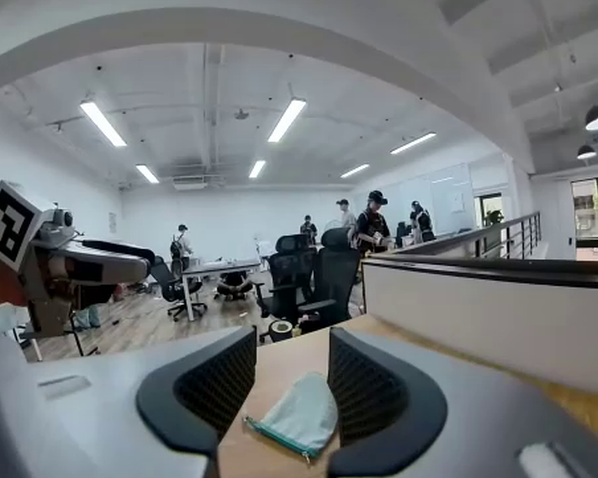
<question>What's the distance from my viewpoint to the spot at [385, 176]? Reply in plain English.</question>
<answer>Approximately 6.15 metres.</answer>
<question>From the camera, how far is the spot at [187, 81]? Reply in plain English.</question>
<answer>It's 2.23 metres away.</answer>
<question>If I'm looking through this camera, how far away is the spot at [249, 399]? Reply in plain English.</question>
<answer>Approximately 0.44 metres.</answer>
